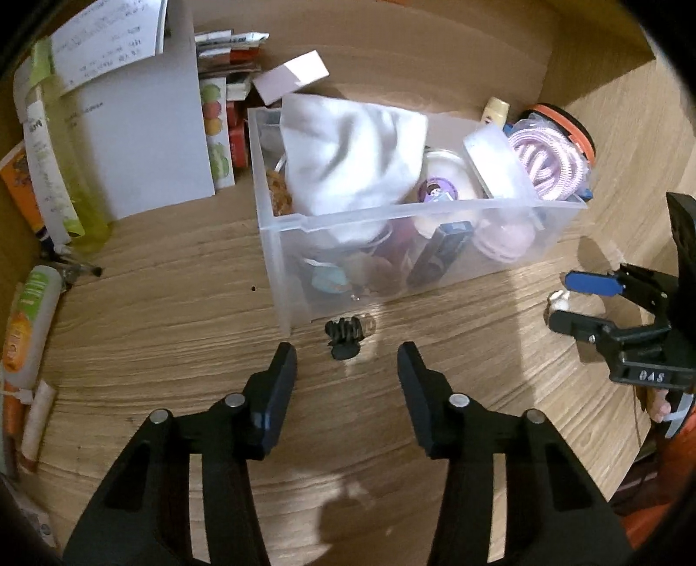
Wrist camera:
d_depth(point (202, 112), point (286, 493)) = 0.069m
further back: point (427, 487) or point (494, 293) = point (494, 293)
measured depth of point (426, 205) = 0.105m
point (327, 167) distance from viewpoint = 0.116m
measured depth of point (321, 461) = 0.102m
distance from point (426, 205) to point (427, 487) = 0.130m
distance point (321, 461) to point (202, 112) = 0.248m
